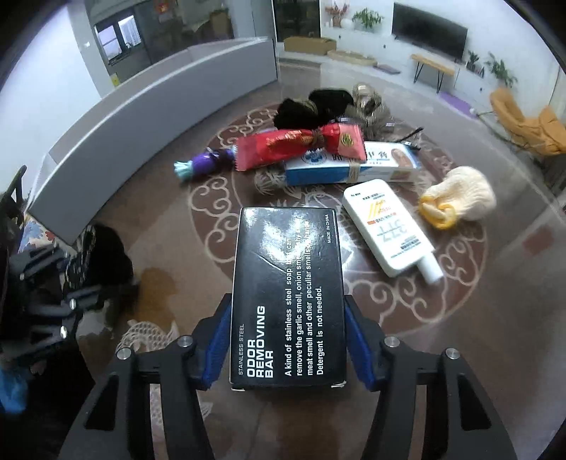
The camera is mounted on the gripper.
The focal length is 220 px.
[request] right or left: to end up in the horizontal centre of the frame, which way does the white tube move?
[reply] left
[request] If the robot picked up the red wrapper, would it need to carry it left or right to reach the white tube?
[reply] right
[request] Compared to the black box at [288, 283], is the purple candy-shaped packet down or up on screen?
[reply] up
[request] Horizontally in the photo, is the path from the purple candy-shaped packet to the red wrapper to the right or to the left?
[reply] right
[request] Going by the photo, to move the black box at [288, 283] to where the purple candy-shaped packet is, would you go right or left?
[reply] left
